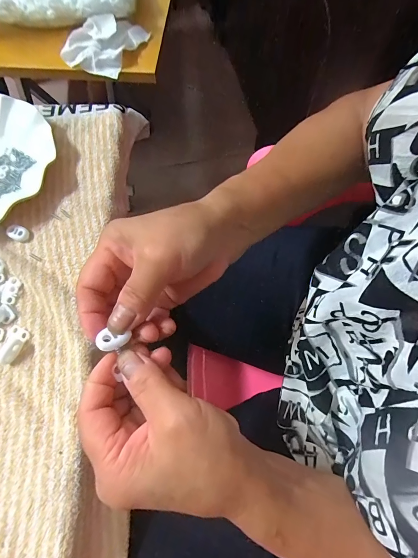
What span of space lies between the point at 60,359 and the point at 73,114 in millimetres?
303

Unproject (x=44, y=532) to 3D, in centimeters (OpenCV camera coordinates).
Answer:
(-11.7, 18.0, 21.2)

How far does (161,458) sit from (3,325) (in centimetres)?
20.5

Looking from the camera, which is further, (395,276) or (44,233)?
(44,233)

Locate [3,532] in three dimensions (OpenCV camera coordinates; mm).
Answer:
(-146, 179, 211)

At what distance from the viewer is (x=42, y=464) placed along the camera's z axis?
22.8cm

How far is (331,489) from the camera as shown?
0.683 ft

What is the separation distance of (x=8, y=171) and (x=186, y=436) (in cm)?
34.3

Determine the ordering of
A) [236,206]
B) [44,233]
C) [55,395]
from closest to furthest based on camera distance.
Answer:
[236,206], [55,395], [44,233]

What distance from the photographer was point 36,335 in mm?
265

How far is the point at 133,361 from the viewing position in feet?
0.601

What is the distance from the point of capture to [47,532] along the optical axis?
21.2cm

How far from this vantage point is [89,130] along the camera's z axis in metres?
0.363

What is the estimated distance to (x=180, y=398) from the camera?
0.535 ft

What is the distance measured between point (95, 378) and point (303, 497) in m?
0.151

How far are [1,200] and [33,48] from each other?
312 mm

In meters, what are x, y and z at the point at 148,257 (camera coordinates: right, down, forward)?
(-0.036, -0.013, 0.176)

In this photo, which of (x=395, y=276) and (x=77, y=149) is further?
(x=77, y=149)

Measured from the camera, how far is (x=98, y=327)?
0.194m

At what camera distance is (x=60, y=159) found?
338 millimetres

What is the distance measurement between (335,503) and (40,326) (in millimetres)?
268

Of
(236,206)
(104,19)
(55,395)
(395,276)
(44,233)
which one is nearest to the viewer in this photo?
(395,276)

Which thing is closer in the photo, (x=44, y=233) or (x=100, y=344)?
(x=100, y=344)
